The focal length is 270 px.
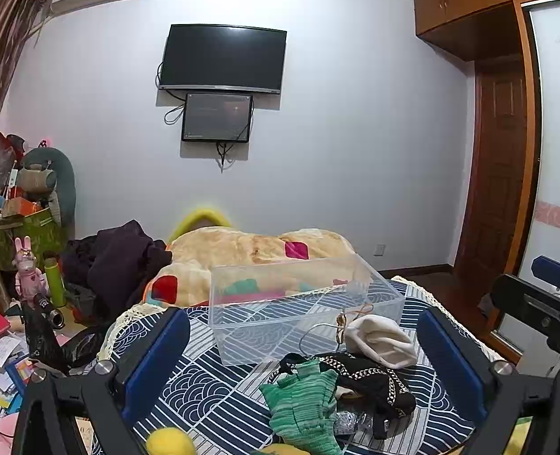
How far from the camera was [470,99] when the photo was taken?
71.79 inches

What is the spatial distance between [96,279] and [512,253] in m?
1.74

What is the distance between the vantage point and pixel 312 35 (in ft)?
4.84

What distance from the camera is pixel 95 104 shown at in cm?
129.3

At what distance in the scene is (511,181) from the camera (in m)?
1.50

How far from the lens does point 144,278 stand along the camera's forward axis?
732 millimetres

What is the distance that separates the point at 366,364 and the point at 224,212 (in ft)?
4.98

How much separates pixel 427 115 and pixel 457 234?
3.664 ft

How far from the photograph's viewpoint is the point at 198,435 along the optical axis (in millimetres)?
217

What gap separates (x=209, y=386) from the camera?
0.934 ft

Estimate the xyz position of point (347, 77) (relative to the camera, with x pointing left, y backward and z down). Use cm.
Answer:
(-43.6, -160.3, -101.2)

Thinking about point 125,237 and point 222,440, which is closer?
point 222,440

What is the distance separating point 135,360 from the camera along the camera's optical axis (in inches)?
2.95

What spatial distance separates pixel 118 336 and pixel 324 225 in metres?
1.60

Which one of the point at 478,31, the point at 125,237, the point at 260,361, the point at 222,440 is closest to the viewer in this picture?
the point at 222,440

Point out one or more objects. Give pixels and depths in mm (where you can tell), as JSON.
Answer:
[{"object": "yellow ball", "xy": [170, 447], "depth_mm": 170}, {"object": "beige blanket", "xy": [259, 247], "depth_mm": 922}, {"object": "blue-and-white patterned cloth", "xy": [210, 394], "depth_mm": 273}, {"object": "clear plastic box", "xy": [304, 307]}, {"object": "white cloth pouch", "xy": [379, 340], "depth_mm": 286}, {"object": "wooden door", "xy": [495, 167], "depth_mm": 1653}]

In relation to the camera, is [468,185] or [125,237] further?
[468,185]

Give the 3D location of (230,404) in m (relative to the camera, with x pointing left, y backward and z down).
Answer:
(0.060, -0.260, 0.200)
